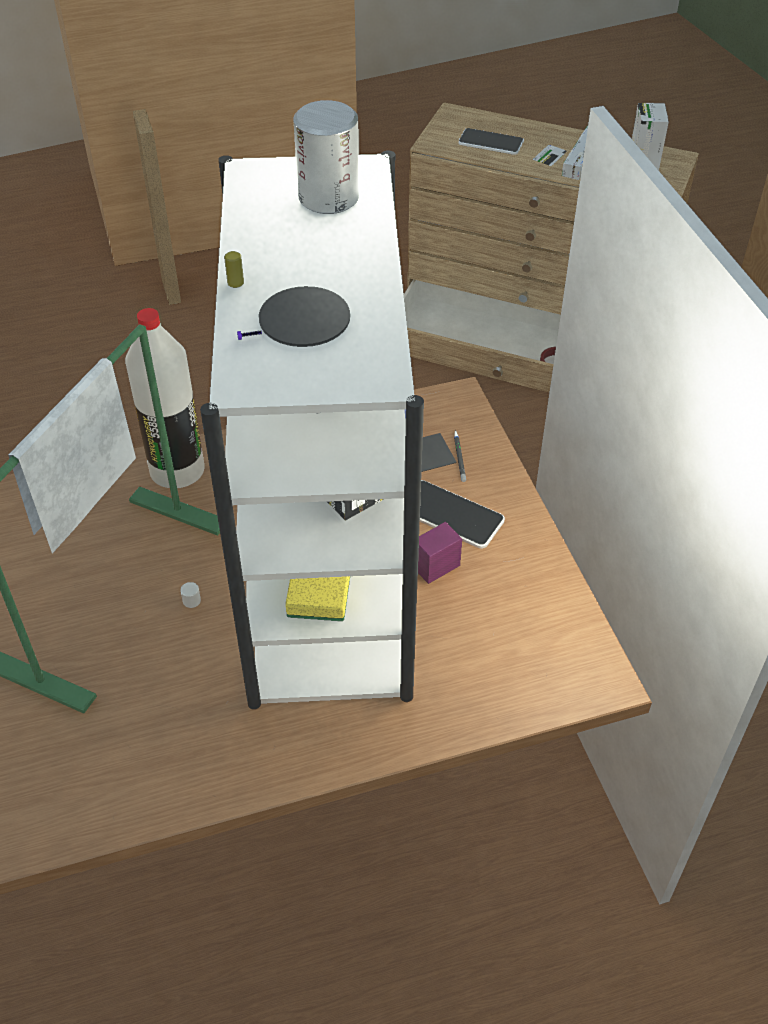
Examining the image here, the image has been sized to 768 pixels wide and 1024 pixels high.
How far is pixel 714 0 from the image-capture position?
14.227 ft

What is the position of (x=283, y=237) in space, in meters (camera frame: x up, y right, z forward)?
(0.321, -0.117, 1.349)

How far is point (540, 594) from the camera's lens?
1685mm

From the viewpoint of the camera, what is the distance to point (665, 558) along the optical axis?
178.6 centimetres

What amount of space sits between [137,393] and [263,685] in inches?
18.50

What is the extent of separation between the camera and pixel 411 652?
4.845 feet

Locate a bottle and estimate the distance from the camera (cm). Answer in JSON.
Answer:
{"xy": [170, 401], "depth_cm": 169.2}

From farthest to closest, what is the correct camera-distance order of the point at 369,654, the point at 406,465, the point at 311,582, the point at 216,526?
the point at 216,526 > the point at 369,654 > the point at 311,582 > the point at 406,465

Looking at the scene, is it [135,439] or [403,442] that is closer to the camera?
[403,442]

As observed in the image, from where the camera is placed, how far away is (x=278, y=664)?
1590 millimetres

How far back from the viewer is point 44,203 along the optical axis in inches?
144.69

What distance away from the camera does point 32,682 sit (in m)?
1.57

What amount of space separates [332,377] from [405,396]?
80 mm

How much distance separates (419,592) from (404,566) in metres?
0.34

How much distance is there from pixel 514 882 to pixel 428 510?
823 mm

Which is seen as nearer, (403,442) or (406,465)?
(406,465)

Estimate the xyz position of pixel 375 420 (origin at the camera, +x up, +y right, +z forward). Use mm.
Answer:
(106, -10, 1336)

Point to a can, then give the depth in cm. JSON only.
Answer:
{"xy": [327, 156], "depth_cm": 131.9}

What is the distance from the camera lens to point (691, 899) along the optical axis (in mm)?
2154
